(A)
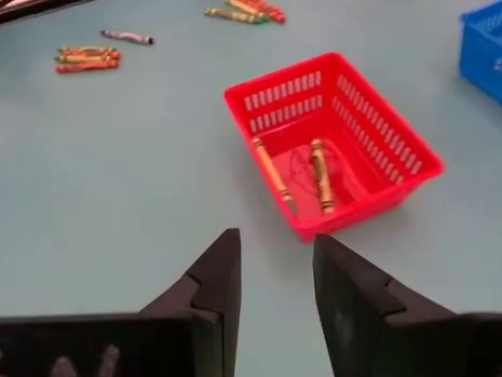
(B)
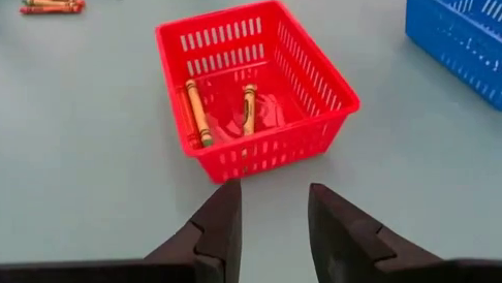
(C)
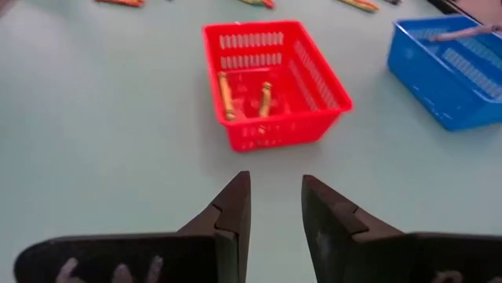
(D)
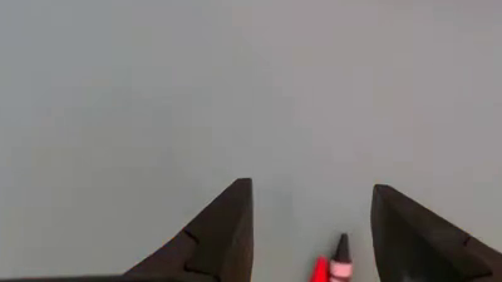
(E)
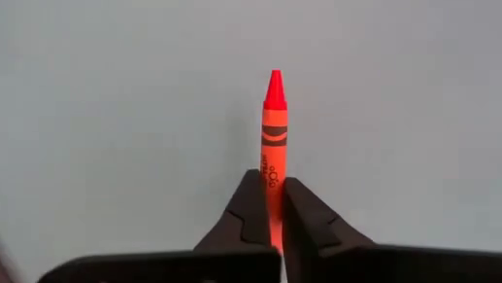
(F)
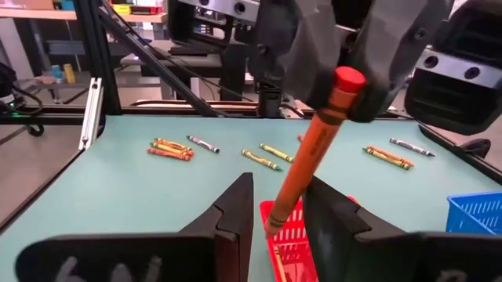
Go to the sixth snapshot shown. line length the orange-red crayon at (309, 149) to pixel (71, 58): 347 centimetres
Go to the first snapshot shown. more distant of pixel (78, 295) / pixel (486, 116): Pixel (486, 116)
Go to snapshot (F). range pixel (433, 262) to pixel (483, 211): 40 centimetres
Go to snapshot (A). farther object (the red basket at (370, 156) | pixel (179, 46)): Pixel (179, 46)
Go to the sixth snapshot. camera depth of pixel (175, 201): 36 centimetres
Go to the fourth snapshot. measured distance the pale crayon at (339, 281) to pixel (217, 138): 7 centimetres
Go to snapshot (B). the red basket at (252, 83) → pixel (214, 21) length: 6 centimetres
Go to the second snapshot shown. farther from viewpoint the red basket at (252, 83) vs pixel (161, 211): The red basket at (252, 83)
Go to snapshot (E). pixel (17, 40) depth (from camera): 11 centimetres
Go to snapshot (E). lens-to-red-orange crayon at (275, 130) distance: 10 centimetres
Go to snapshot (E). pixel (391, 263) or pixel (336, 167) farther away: Pixel (336, 167)
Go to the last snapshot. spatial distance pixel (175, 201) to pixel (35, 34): 333 centimetres
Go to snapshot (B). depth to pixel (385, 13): 38 centimetres
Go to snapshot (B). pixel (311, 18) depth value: 39 centimetres
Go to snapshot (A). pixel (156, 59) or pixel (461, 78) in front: Pixel (461, 78)
